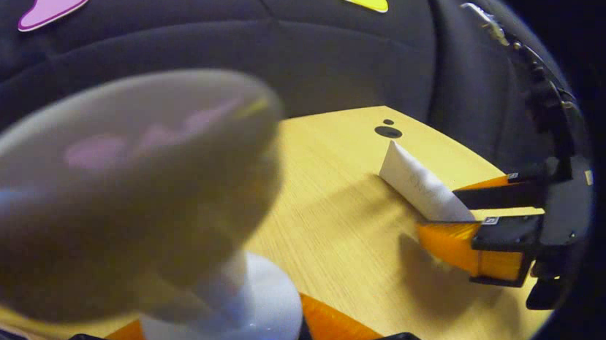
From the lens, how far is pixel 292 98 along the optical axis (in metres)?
0.455

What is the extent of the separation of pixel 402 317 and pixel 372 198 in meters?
0.168

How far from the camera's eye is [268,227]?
0.237 meters

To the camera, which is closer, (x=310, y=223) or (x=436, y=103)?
(x=310, y=223)

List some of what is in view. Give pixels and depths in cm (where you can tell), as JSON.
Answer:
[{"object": "white tube", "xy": [419, 186]}, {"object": "wooden worktop", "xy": [346, 230], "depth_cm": 24.0}]

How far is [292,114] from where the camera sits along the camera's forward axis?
486 mm

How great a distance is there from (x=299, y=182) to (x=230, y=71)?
9.30 inches

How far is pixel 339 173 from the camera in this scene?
1.075 ft

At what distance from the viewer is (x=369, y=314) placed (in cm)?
15.7

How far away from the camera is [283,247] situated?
0.706 ft

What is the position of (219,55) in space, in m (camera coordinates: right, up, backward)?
(-0.119, 0.213, -0.320)

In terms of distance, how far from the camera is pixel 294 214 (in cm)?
25.6

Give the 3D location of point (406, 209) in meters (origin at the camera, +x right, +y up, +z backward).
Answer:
(0.130, -0.051, -0.270)

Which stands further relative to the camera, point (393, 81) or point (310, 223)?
point (393, 81)

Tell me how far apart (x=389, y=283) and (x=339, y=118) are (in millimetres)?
403

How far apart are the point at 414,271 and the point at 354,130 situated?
0.325 m

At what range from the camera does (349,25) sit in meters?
0.397

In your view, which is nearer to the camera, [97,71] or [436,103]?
[97,71]
